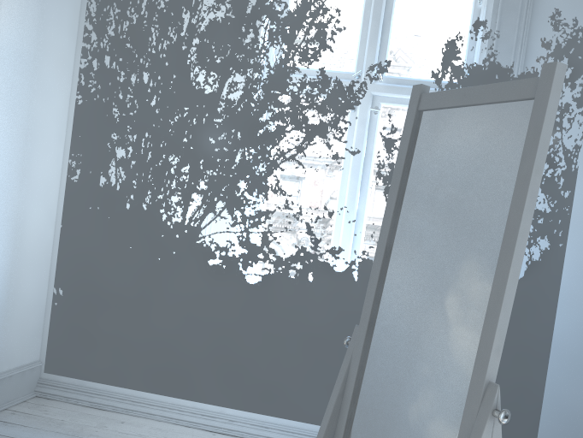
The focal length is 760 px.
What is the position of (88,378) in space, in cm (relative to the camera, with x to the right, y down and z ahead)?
(-91, 71, 336)

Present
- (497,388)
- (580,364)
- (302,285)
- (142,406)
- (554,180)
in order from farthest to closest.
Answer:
(142,406), (580,364), (302,285), (554,180), (497,388)

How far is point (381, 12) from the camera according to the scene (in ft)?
12.1

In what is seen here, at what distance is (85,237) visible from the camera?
337 cm

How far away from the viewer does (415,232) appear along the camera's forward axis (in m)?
1.71

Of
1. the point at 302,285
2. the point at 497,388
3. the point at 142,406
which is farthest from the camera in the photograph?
the point at 142,406

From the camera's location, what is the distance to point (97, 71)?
132 inches

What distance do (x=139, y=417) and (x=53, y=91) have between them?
1.69 m

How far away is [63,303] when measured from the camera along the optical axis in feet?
11.1

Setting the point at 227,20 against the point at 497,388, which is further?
the point at 227,20

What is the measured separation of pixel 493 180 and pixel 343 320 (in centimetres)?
171

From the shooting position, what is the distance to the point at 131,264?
10.9 ft

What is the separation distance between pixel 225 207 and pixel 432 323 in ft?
5.82

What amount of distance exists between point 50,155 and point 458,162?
2.73 m

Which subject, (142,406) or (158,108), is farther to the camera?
(142,406)

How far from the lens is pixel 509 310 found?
4.55 feet

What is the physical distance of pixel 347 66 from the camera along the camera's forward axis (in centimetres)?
379

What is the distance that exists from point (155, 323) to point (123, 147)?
783mm

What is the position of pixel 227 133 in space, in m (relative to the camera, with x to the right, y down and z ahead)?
(-0.27, -0.36, 3.23)

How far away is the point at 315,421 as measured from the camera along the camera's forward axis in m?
3.15

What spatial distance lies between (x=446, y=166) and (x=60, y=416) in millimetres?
2703

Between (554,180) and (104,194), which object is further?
(104,194)

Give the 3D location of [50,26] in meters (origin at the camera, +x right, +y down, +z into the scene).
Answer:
(-1.17, -0.93, 3.69)
